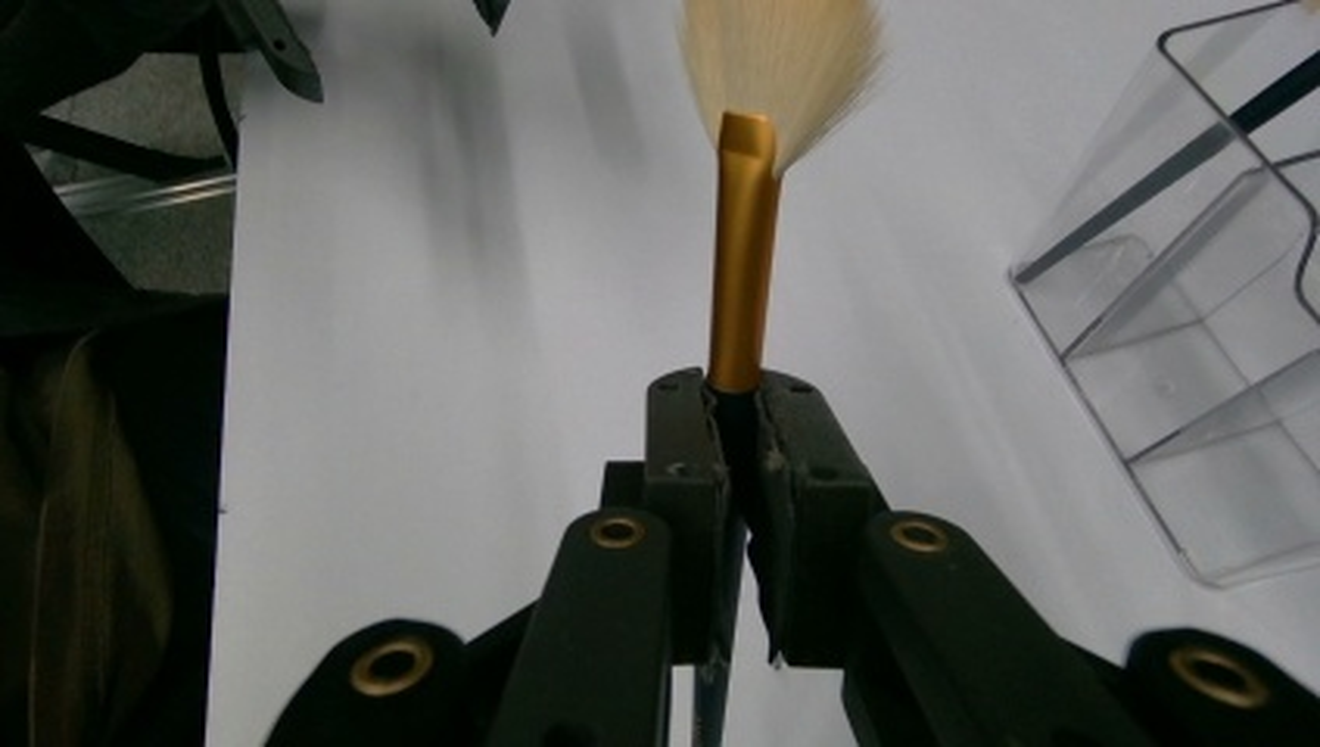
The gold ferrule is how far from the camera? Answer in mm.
84 millimetres or so.

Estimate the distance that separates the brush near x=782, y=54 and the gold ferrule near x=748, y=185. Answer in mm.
roughly 16 millimetres

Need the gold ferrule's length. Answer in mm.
Roughly 36 millimetres at its longest.

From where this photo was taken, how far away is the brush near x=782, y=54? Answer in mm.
83 millimetres.

